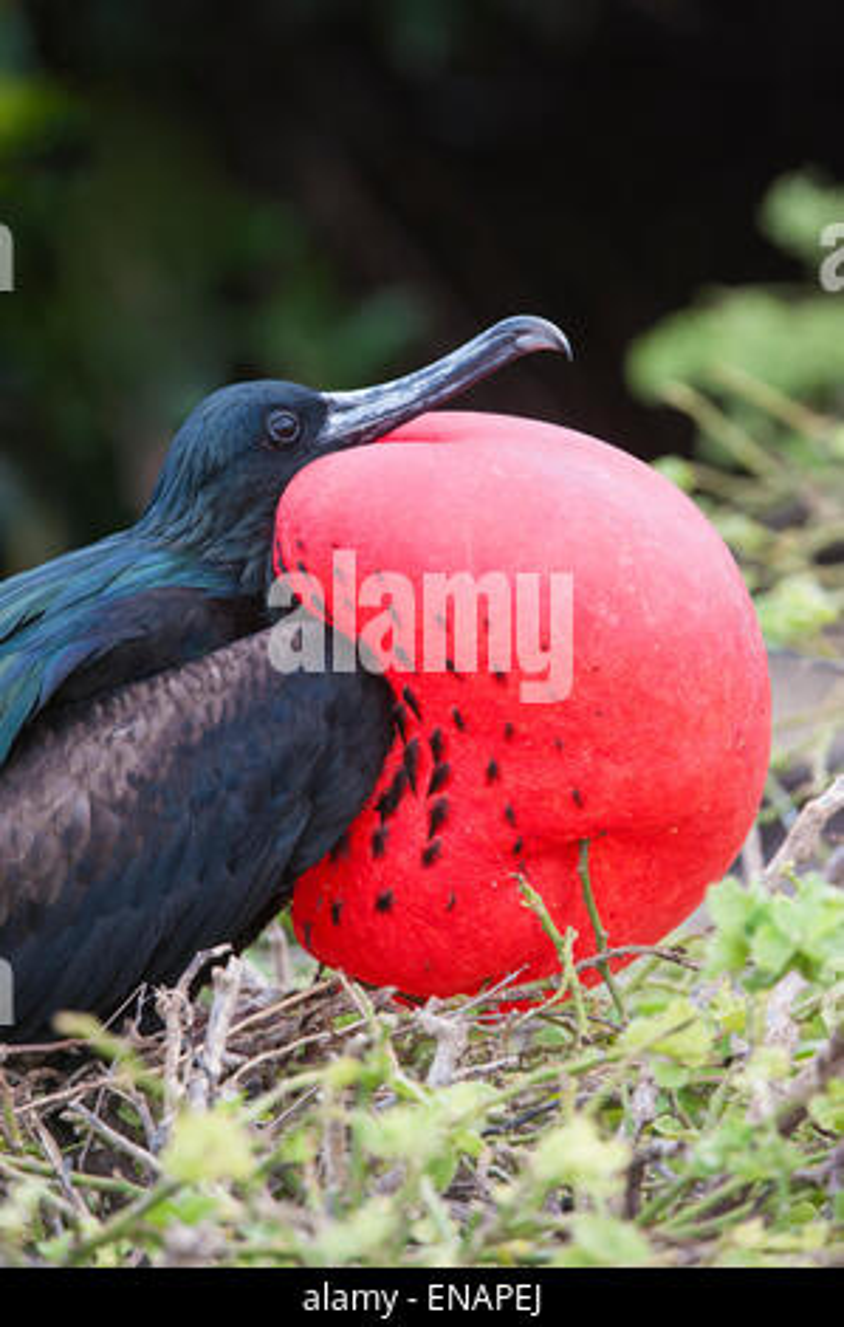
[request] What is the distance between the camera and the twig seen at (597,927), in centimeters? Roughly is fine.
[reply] 129 cm.
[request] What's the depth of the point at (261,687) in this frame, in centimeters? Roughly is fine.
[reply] 131 cm.
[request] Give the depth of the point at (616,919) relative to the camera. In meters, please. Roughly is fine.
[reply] 1.31 m.
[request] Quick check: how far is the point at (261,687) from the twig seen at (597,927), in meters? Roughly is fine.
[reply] 0.18 m.
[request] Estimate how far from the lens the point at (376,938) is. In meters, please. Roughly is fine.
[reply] 1.31 m.
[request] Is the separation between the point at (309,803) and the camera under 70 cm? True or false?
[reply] False.
